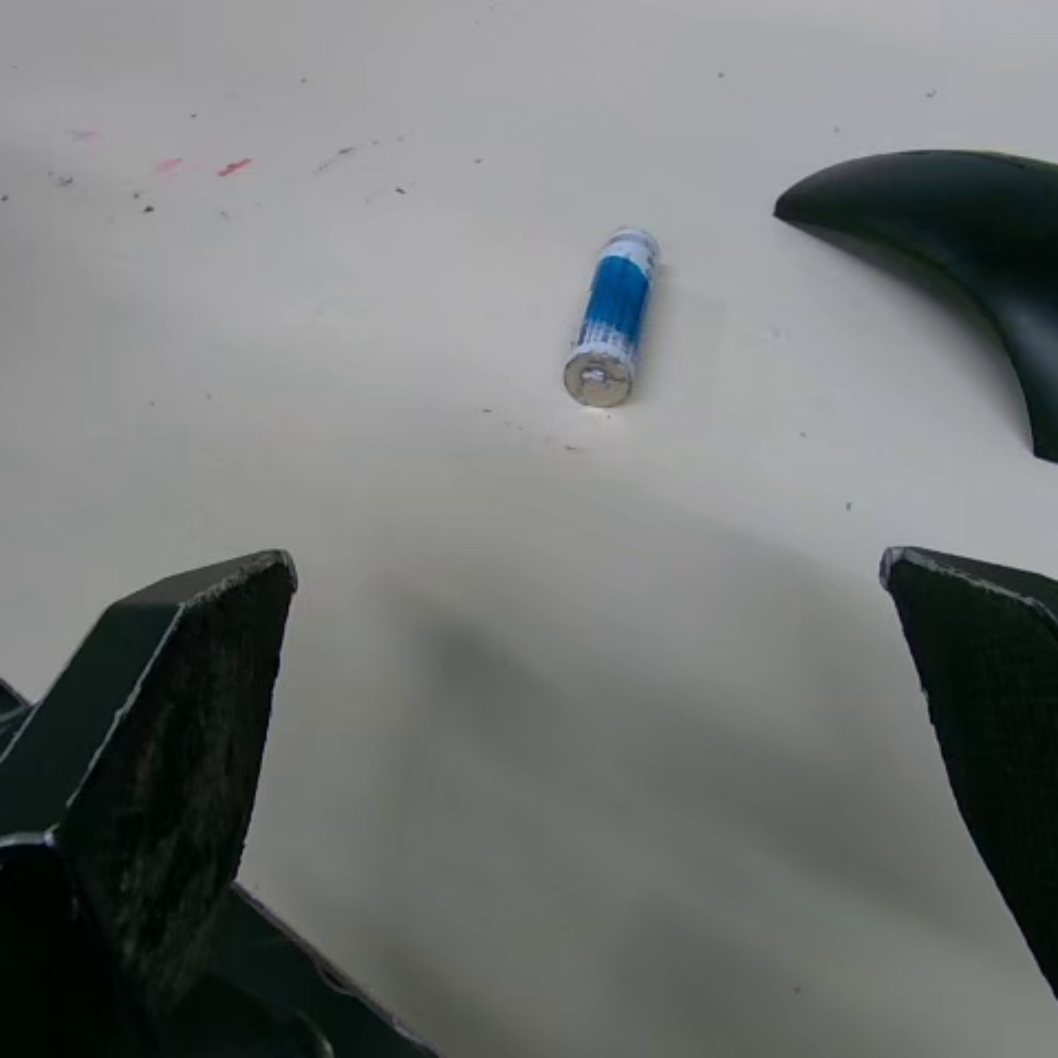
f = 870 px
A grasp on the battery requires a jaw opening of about 1.2 cm.
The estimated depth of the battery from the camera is 16.9 cm.
